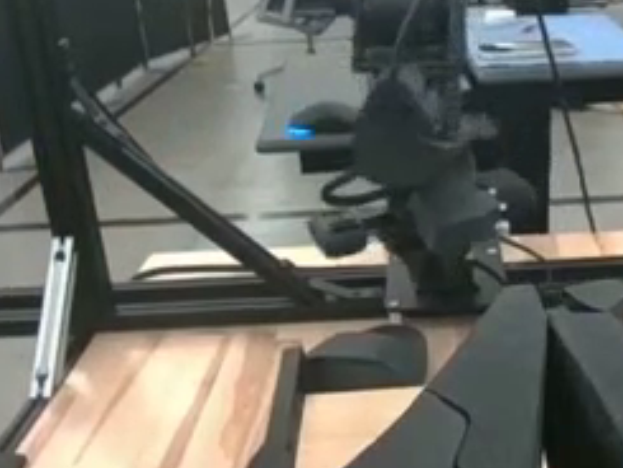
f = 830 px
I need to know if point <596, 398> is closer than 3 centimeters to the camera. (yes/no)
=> no
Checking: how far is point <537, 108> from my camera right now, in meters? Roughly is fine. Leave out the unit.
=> 1.21
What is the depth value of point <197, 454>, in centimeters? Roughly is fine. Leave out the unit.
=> 70
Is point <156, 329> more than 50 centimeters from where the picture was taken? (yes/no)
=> yes
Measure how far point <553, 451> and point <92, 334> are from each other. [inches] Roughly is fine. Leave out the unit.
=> 33
